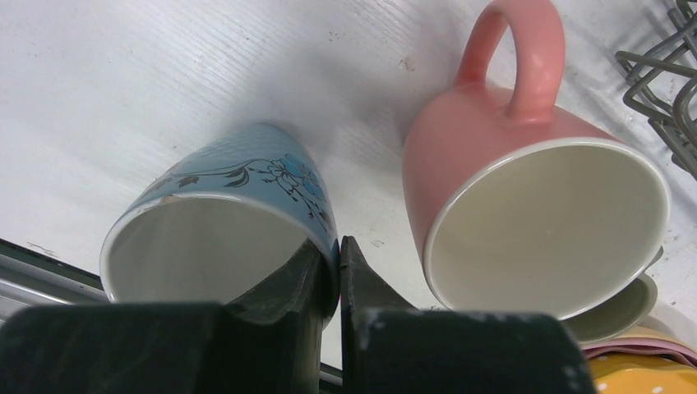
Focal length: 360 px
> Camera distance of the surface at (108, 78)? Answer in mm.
186 mm
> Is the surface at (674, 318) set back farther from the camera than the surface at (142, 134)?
Yes
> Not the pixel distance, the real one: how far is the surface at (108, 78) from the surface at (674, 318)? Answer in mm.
453 mm
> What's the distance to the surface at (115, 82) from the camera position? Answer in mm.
187 mm
